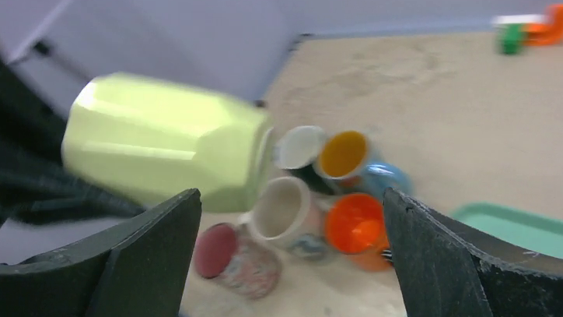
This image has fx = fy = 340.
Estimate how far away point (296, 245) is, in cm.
44.9
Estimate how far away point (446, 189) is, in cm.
49.0
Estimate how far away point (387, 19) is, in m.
0.760
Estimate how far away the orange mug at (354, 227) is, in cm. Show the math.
Actual size: about 9.8 cm
Edge pixels: (349, 195), (361, 267)
Apparent size = sqrt((361 - 349)^2 + (267 - 195)^2) = 73 px
Depth = focal length * actual size / apparent size = 340 * 9.8 / 73 = 45.6 cm
